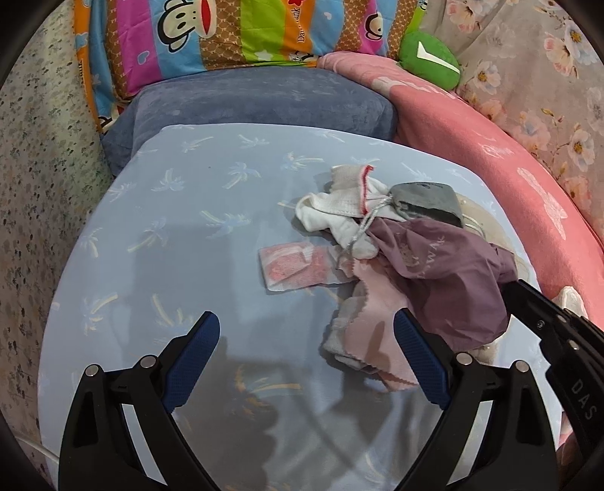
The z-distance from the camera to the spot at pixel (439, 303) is 12.3cm.
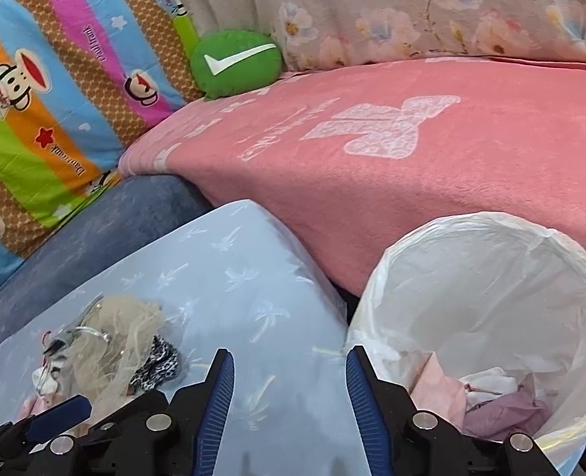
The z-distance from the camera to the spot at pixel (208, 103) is 118.0cm.
